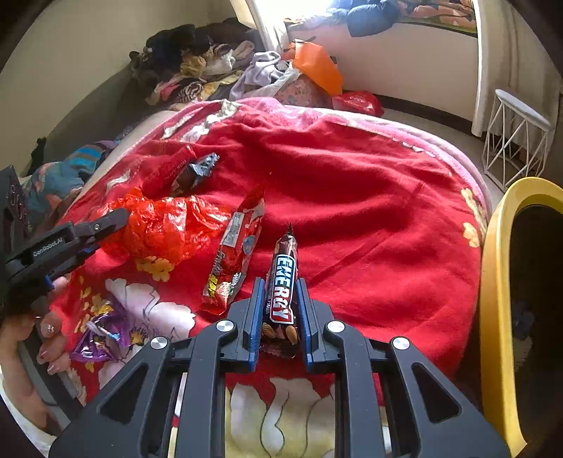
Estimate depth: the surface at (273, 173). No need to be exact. 0.21 metres
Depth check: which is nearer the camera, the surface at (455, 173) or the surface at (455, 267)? the surface at (455, 267)
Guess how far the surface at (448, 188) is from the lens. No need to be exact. 0.13 metres
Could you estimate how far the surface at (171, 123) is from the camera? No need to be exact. 0.52 metres
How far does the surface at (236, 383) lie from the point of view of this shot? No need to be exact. 0.10 metres
